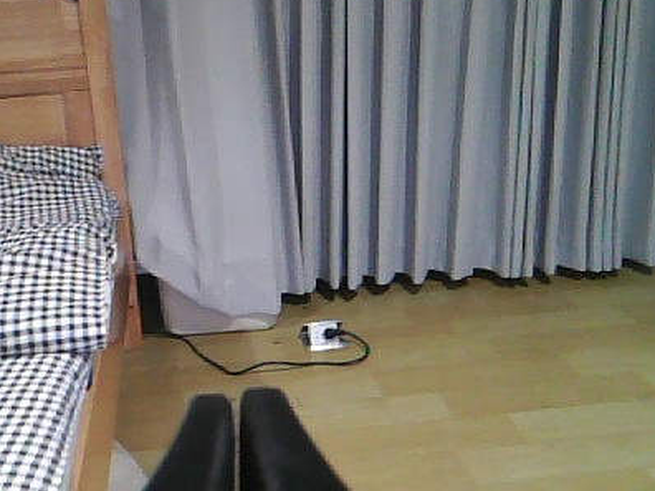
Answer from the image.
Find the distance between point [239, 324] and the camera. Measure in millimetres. 2339
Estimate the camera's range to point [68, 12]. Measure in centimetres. 194.6
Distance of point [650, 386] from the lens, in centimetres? 206.4
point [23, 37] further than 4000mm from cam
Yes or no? no
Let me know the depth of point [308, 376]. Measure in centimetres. 211.0
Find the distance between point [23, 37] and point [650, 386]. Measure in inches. 67.7
